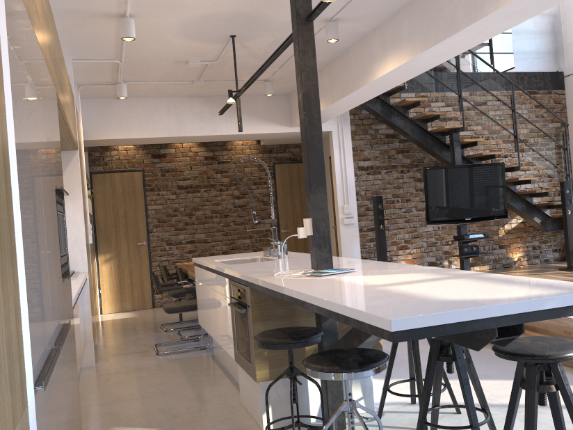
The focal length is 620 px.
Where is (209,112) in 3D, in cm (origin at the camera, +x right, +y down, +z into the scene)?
(-100, -133, 801)

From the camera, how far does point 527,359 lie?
2329 mm

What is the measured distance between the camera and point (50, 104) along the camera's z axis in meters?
2.84

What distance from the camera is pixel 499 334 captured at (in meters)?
1.94

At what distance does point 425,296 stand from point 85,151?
786 centimetres

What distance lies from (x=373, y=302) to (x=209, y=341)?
4.21 meters

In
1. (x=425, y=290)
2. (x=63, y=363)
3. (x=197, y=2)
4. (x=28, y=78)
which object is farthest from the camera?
(x=197, y=2)

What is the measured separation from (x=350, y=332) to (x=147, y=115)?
5.50m

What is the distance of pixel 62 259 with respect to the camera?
290cm

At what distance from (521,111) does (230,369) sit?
5507 mm

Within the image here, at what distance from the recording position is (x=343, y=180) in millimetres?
8481

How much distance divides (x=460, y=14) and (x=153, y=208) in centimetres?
630

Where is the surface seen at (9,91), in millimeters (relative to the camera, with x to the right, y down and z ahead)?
(-691, -308, 1551)

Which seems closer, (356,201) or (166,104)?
(166,104)

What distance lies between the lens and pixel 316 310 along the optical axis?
2.39 metres

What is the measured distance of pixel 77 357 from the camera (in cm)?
418

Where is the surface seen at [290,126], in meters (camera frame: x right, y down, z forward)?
(0.05, -1.20, 8.31)

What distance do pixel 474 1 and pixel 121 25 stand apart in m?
2.60

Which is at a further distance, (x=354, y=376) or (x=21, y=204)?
(x=354, y=376)

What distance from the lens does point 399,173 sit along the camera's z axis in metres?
8.73

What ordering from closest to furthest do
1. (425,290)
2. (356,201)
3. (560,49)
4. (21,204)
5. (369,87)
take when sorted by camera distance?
(21,204) < (425,290) < (369,87) < (356,201) < (560,49)

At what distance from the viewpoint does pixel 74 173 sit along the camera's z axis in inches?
225

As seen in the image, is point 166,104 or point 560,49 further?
point 560,49
